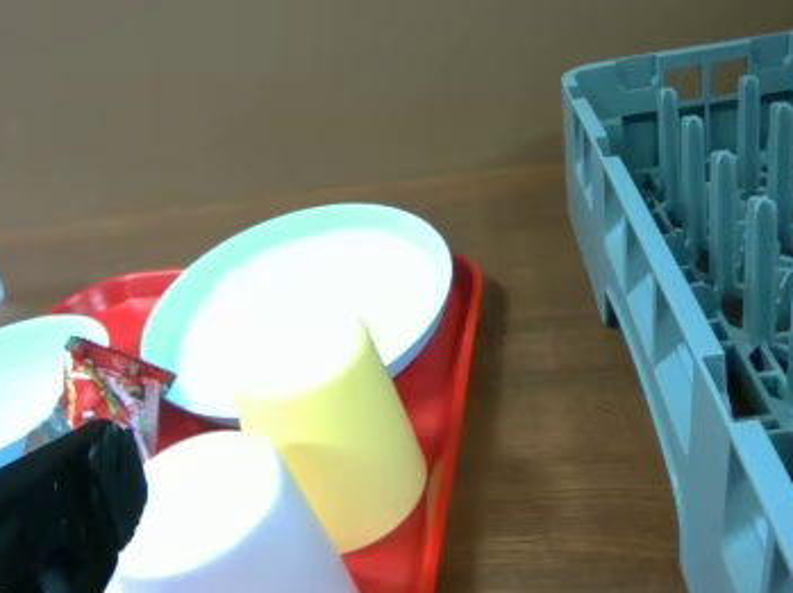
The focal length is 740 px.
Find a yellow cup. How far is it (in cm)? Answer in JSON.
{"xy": [319, 403], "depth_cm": 27.7}
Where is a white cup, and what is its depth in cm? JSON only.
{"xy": [228, 541], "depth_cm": 21.5}
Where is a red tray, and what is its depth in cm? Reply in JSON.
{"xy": [394, 566], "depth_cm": 29.2}
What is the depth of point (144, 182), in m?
0.651
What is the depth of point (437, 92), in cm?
60.4
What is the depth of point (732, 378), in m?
0.351
